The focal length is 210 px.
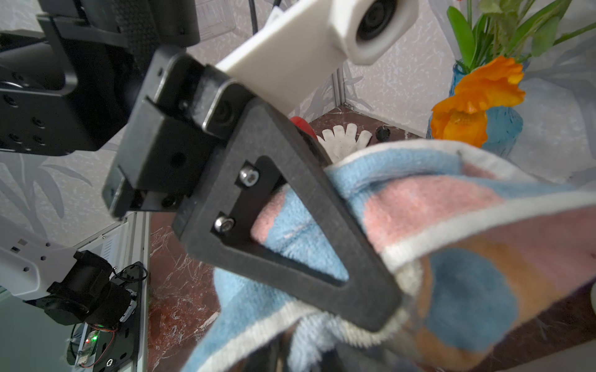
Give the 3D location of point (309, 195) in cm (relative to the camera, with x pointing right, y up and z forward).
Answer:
(0.6, -0.3, 7.1)

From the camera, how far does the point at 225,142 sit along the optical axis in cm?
8.3

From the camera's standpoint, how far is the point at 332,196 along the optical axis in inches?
2.77

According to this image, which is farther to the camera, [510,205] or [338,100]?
[338,100]

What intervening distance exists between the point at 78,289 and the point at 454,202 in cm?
48.0

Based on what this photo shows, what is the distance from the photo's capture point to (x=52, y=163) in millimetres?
511

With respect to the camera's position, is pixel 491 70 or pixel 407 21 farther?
pixel 491 70

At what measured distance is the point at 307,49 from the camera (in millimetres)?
96

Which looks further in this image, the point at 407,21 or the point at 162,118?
the point at 407,21

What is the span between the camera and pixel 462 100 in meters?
0.169

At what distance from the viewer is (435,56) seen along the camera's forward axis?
45.1cm

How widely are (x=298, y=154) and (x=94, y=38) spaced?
13.1 centimetres

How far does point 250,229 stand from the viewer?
91 mm

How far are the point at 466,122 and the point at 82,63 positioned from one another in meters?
0.277

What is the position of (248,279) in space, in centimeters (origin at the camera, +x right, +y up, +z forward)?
(-1.7, -3.5, 8.5)

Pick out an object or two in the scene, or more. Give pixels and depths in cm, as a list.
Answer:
- cloth (451,225): 6.1 cm

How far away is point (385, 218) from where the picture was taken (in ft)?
0.221

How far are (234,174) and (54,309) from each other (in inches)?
16.36
